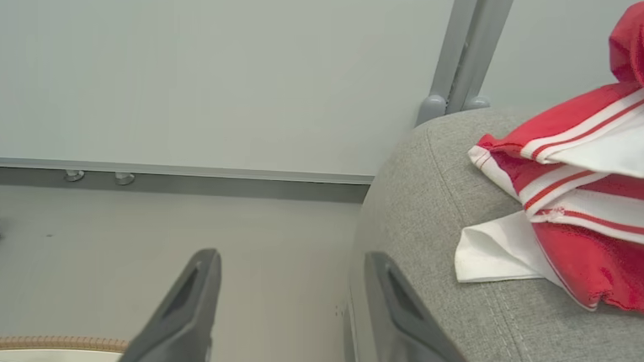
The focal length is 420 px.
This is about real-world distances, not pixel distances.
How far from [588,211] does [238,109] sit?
1.813 ft

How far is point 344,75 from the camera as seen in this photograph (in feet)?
2.185

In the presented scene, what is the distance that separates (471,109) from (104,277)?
2.115ft

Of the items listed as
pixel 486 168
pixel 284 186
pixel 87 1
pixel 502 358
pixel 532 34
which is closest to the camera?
pixel 502 358

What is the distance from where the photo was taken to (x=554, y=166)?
0.787 ft

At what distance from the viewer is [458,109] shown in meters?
0.708

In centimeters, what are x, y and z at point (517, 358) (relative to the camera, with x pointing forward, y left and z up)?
(22.0, -10.3, -9.4)

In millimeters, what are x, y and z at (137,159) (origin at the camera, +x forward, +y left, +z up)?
(734, 337, 40)

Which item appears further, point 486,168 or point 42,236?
point 42,236

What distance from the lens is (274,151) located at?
736mm

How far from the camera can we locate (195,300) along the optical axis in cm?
8.5

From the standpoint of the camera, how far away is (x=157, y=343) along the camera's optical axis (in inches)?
2.87

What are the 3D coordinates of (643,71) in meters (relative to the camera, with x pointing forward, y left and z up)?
(0.230, -0.162, 0.055)

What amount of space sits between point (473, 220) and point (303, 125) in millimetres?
449

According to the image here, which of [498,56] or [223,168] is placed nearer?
[498,56]

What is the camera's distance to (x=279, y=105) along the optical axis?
2.256ft

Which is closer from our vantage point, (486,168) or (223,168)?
(486,168)

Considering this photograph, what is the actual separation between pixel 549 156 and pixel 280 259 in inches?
20.18

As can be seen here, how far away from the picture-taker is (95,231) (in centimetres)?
69.4

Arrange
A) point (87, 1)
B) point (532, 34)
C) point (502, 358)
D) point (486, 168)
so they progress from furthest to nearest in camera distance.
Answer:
point (532, 34)
point (87, 1)
point (486, 168)
point (502, 358)

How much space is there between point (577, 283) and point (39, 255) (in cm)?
74.1

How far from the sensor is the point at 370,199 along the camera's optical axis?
44.4 cm

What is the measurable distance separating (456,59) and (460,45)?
0.020 metres
